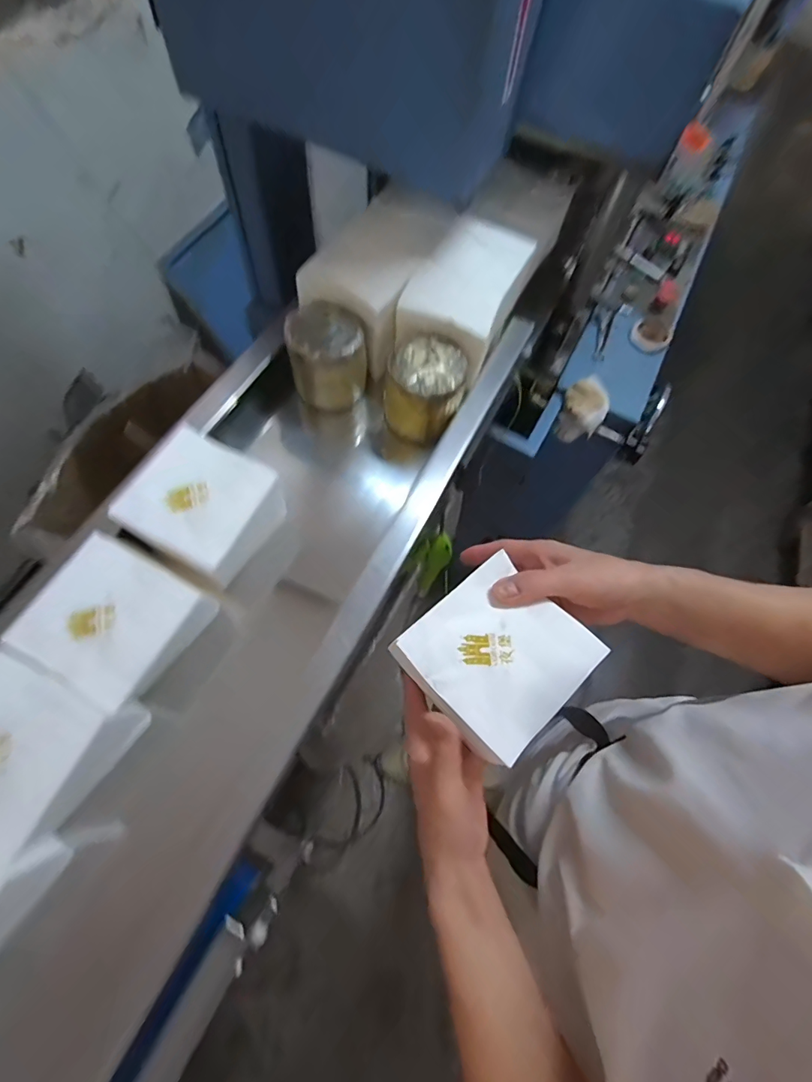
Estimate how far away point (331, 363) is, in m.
0.540
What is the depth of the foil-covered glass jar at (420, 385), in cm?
57.1
